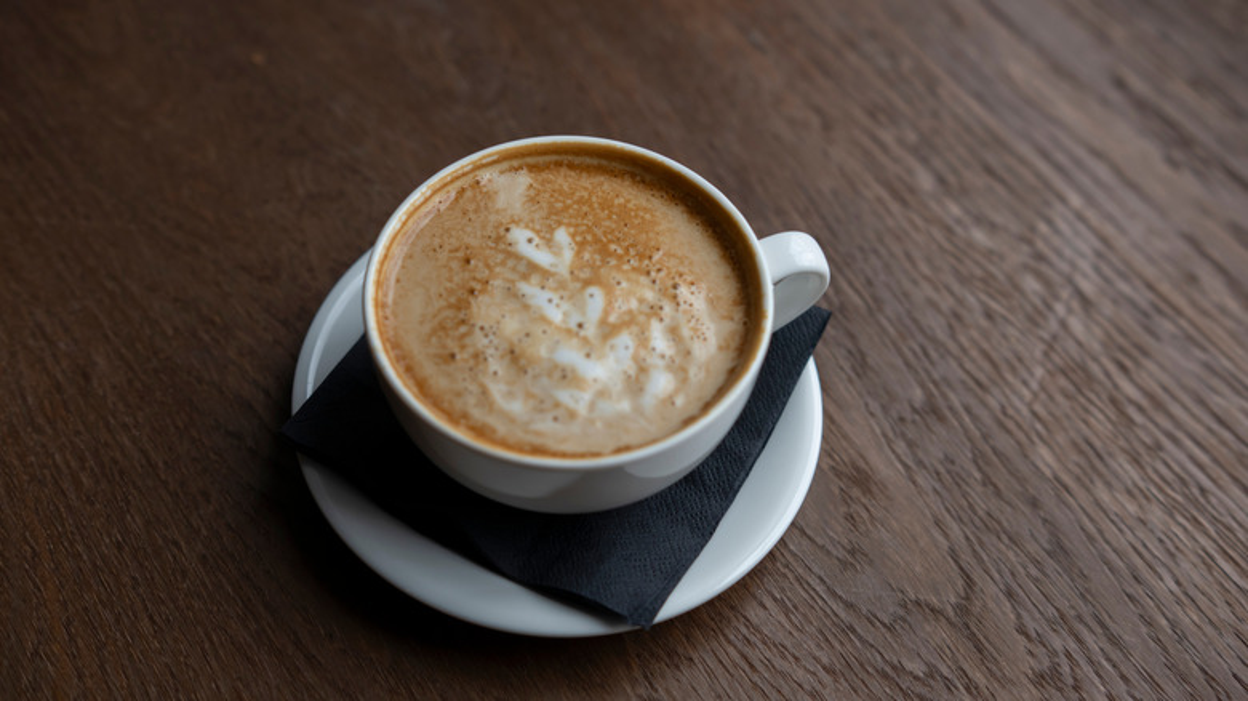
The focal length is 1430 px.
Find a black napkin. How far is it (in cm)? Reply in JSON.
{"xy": [551, 543], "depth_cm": 39.1}
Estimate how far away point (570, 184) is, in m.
0.42
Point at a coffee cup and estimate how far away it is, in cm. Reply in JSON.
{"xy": [575, 319], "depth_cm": 38.6}
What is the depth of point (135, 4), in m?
0.53
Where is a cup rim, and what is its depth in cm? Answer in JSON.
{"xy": [552, 458], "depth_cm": 35.9}
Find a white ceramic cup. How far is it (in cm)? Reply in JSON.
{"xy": [620, 469], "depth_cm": 36.0}
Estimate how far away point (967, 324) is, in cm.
47.8
